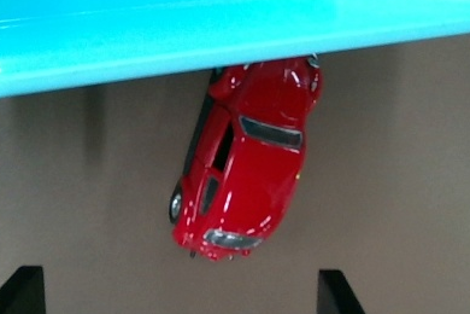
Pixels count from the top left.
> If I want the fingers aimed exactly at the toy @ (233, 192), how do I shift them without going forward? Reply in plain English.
I'd say 1.8 centimeters to the right and 2.5 centimeters up.
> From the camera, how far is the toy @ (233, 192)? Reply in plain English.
Somewhere near 18.3 centimeters.
